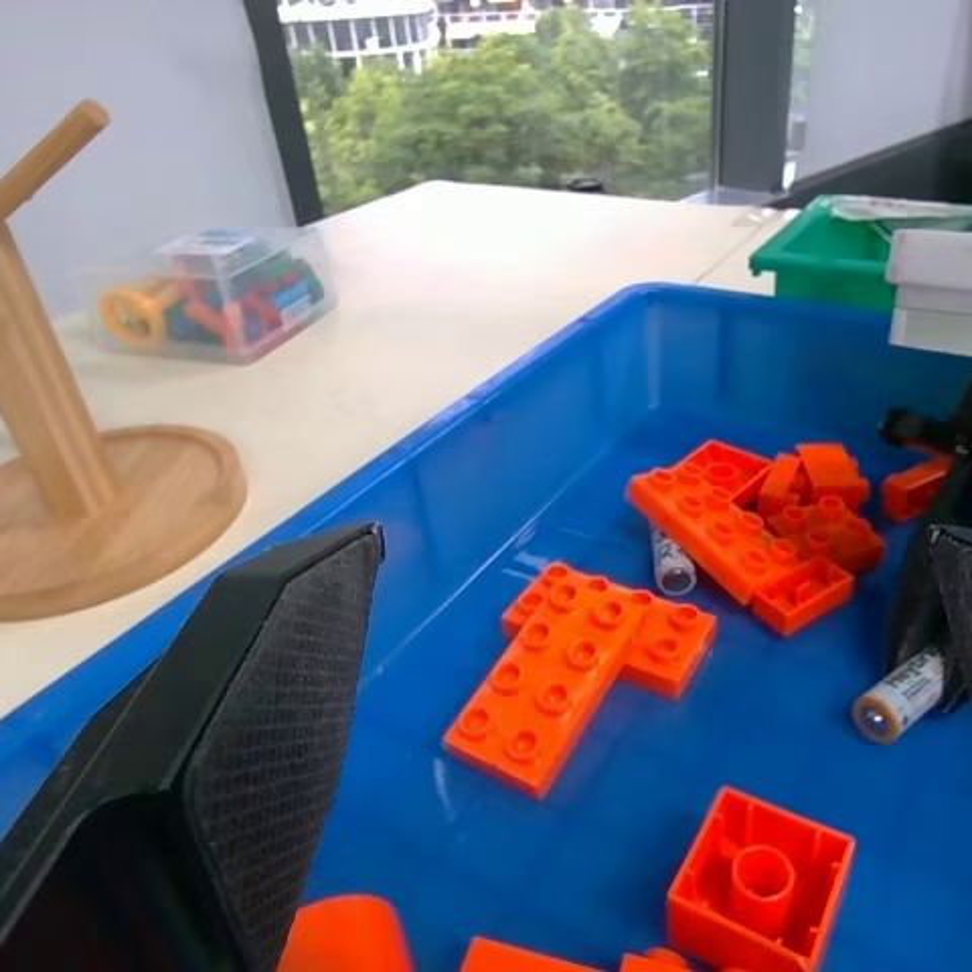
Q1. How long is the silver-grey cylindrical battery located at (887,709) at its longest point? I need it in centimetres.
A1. About 2.8 centimetres.

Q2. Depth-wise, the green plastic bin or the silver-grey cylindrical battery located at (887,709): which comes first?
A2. It looks like the silver-grey cylindrical battery is nearer.

